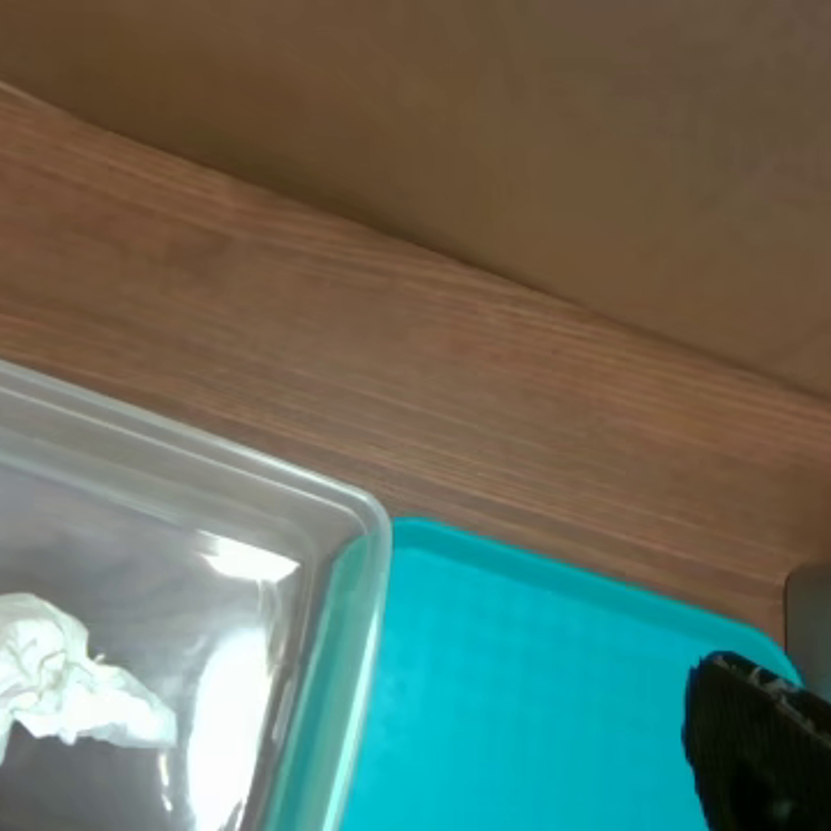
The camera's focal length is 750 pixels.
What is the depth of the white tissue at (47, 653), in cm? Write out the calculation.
Real size ≈ 5.9 cm
Endpoints: (39, 599), (60, 738)
Size in pixels = sqrt((60 - 39)^2 + (738 - 599)^2) = 141 px
Distance from the camera = focal length * real size / size in pixels = 750 * 5.9 / 141 = 31.4 cm
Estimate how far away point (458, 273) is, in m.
0.518
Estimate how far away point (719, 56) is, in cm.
34.4
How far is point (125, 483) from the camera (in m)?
0.387
